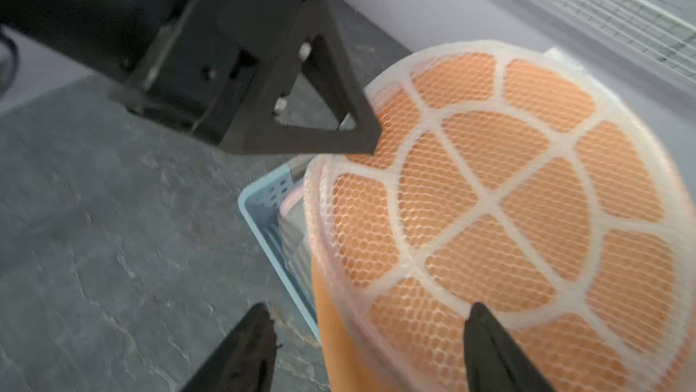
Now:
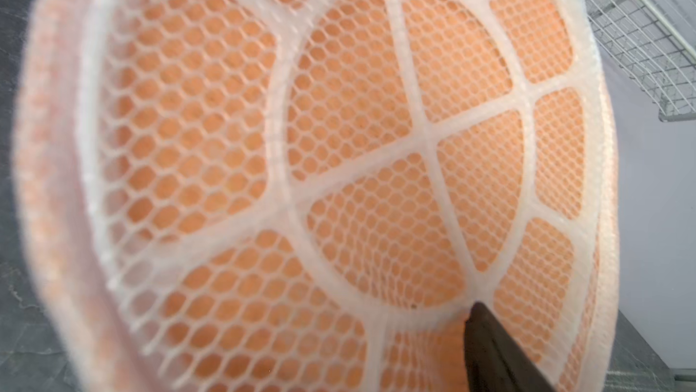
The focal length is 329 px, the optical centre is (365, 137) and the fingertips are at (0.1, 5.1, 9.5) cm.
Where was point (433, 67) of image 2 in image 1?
[482, 154]
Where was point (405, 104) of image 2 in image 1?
[467, 186]
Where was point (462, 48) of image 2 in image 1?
[499, 136]
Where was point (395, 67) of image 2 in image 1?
[452, 170]
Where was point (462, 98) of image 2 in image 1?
[510, 164]
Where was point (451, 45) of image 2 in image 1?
[491, 138]
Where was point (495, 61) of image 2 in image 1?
[528, 132]
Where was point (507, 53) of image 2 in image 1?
[535, 124]
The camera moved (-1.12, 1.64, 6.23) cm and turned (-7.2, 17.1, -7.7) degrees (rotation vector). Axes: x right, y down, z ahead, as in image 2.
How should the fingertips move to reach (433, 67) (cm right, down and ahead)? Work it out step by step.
Same point in image 1: (482, 154)
Lens distortion: small, but non-square pixels can throw off triangulation
Estimated depth ≈ 9.6 cm
Right of the camera = (x - centre x) · depth / focal length = (433 - 365) · 9.6 / 329 = 2.0 cm
Down from the camera = (y - centre y) · depth / focal length = (67 - 137) · 9.6 / 329 = -2.0 cm
From the fingertips = (right, down, depth) - fingertips = (2.0, -2.0, 9.6) - (0.1, 5.1, 9.5) = (1.9, -7.1, 0.1) cm
Between the fingers? no
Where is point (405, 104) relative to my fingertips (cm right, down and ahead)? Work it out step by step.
Same point in image 1: (467, 186)
Lens distortion: small, but non-square pixels can throw off triangulation
Estimated depth ≈ 8.9 cm
Right of the camera = (x - centre x) · depth / focal length = (405 - 365) · 8.9 / 329 = 1.1 cm
Down from the camera = (y - centre y) · depth / focal length = (104 - 137) · 8.9 / 329 = -0.9 cm
From the fingertips = (right, down, depth) - fingertips = (1.1, -0.9, 8.9) - (0.1, 5.1, 9.5) = (1.0, -6.0, -0.6) cm
Between the fingers? no
